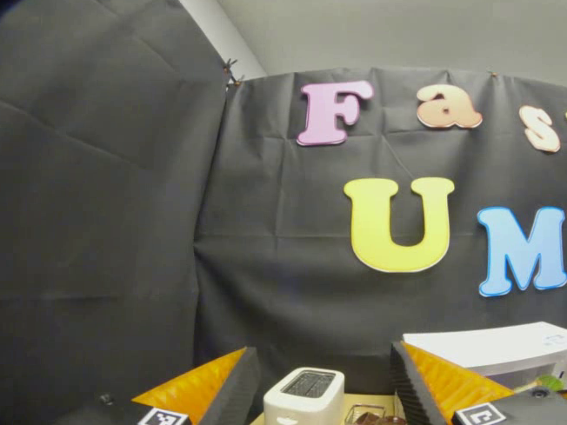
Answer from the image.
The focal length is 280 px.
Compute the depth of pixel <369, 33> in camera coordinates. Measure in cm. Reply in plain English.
The depth of pixel <369, 33> is 181.2 cm.
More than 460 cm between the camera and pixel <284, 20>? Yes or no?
no
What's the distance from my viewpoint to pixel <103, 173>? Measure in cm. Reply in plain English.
Along the camera's viewing axis, pixel <103, 173> is 59.9 cm out.
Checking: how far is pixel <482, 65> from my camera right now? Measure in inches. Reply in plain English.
From the viewpoint of this photo, pixel <482, 65> is 65.4 in away.
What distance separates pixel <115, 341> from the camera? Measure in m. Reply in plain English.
The camera is separated from pixel <115, 341> by 0.543 m.
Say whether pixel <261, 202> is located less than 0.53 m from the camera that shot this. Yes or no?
no
